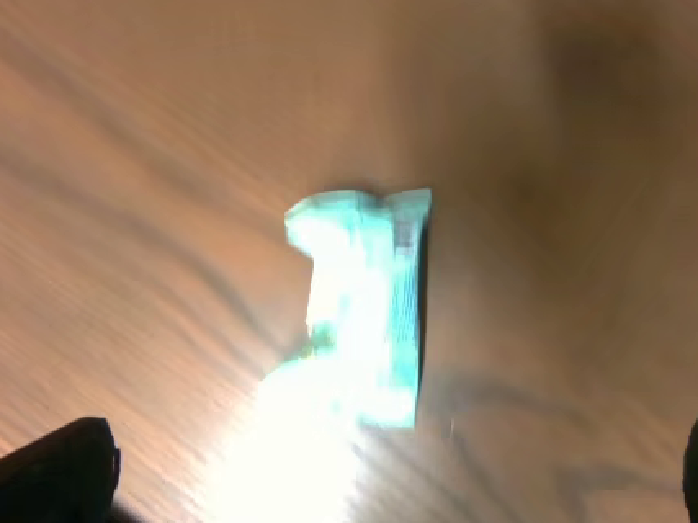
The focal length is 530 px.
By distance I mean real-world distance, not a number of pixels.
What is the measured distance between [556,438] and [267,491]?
6.59 inches

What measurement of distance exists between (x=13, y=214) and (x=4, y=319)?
0.213 ft

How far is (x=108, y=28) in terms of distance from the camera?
0.332 meters

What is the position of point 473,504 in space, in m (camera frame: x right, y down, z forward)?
(0.070, 0.136, 0.294)

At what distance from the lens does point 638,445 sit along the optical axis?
28.5cm

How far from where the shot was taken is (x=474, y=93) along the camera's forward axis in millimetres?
304

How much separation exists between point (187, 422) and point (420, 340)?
0.146m

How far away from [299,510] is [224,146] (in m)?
0.218

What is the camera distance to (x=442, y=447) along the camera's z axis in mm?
297

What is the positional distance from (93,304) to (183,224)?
0.242ft

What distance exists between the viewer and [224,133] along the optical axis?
12.59 inches

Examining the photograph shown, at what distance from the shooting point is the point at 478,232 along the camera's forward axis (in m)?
0.300

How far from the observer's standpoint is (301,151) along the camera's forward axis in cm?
31.4

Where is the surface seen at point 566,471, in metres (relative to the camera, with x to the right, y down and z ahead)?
(0.121, 0.117, 0.289)

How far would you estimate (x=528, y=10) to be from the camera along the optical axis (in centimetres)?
30.3

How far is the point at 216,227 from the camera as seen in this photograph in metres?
0.318

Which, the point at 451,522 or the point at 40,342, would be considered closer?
the point at 451,522

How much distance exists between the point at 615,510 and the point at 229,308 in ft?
0.803

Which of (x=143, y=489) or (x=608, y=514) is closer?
(x=608, y=514)

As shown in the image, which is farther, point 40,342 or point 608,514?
point 40,342

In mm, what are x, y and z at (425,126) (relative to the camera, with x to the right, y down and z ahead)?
(45, -78, 306)
